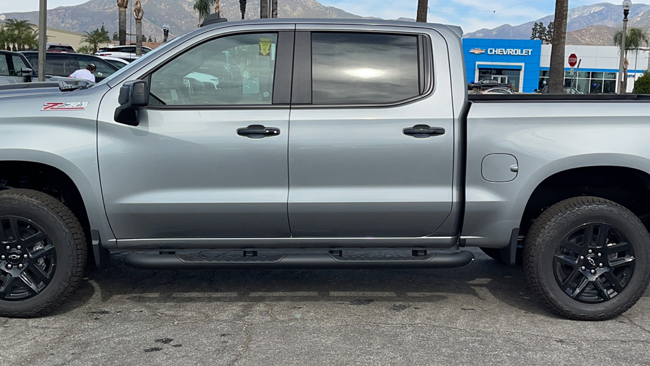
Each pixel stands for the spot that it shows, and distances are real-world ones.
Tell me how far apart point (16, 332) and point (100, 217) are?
87 cm

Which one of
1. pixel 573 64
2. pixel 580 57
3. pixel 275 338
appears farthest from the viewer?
pixel 580 57

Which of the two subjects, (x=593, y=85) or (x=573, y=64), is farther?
(x=593, y=85)

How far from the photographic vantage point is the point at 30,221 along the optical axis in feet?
15.9

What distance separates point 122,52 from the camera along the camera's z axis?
40.4 m

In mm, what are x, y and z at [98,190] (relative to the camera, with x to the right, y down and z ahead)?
(-1422, 46, 4874)

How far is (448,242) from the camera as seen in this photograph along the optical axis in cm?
516

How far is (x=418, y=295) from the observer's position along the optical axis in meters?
5.77

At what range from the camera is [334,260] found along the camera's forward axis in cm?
502

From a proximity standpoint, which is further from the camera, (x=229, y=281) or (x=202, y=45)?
(x=229, y=281)

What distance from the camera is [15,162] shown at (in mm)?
4989

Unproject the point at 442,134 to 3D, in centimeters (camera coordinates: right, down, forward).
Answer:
(74, -31, 499)

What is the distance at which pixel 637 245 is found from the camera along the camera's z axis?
5063mm

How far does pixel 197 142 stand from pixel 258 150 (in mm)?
387

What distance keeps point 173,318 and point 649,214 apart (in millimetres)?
3370

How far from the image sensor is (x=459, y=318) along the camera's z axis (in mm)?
5236

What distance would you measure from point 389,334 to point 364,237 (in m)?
0.64

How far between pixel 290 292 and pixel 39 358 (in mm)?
1987

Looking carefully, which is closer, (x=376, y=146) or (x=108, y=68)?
(x=376, y=146)

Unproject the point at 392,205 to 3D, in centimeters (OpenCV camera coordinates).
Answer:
(43, 14, 499)

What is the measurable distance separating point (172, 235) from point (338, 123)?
1286mm

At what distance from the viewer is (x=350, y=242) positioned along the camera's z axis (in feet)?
16.7

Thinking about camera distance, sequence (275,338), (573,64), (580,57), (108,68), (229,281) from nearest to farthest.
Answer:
(275,338) → (229,281) → (108,68) → (573,64) → (580,57)
